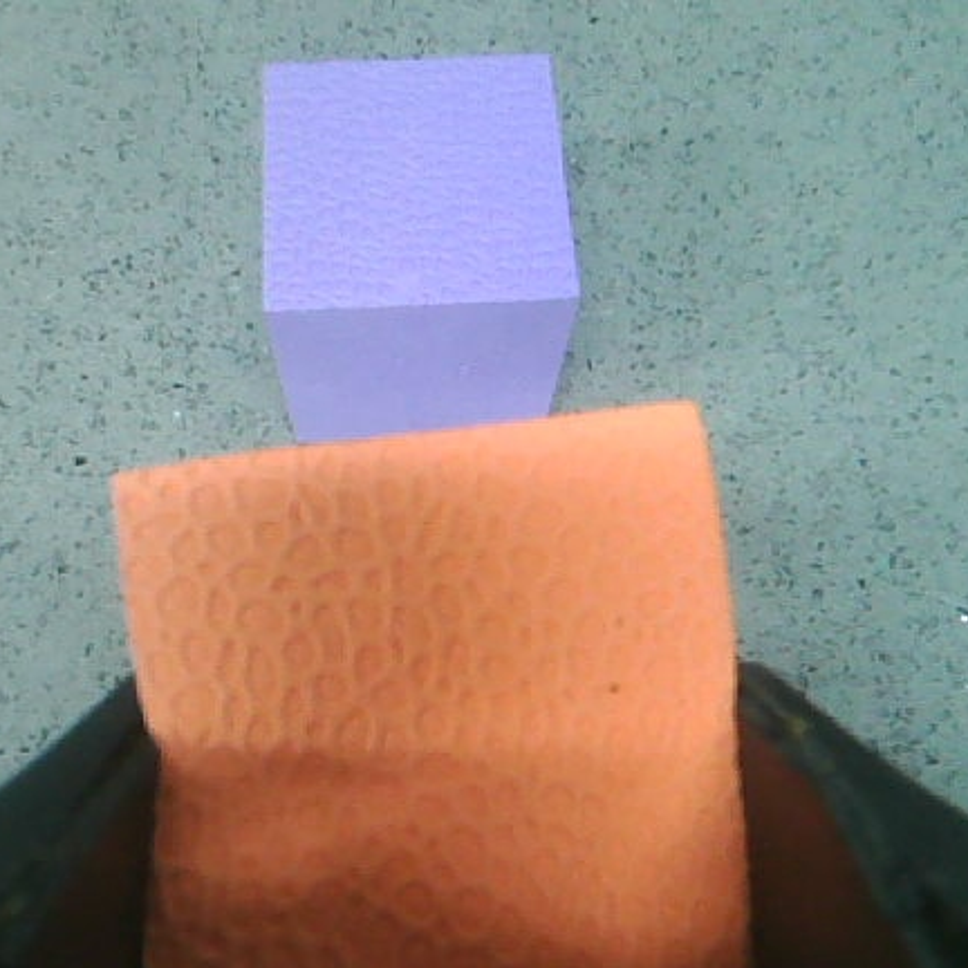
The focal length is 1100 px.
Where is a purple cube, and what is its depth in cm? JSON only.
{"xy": [420, 252], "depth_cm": 21.0}
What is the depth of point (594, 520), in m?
0.104
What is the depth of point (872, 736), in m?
0.236
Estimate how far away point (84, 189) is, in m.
0.289
